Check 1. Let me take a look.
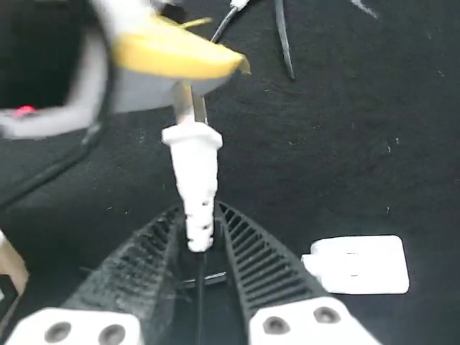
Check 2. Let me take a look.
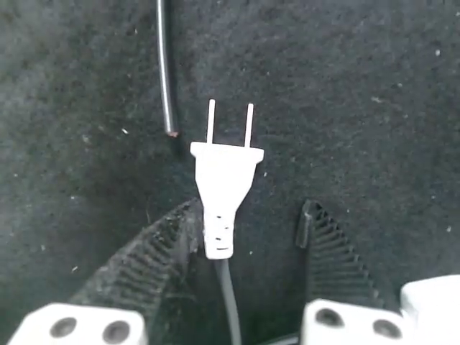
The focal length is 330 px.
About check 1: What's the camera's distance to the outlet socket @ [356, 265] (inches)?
7.3 in.
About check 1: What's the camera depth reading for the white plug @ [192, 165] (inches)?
4.4 in.
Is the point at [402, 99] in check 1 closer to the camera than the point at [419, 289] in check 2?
No.
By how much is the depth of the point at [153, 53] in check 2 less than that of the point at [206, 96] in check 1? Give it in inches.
4.9 in.
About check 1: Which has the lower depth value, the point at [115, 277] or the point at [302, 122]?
The point at [115, 277].
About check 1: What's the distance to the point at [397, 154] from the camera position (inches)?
9.1 in.
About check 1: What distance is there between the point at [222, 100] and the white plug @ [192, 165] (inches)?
5.3 in.
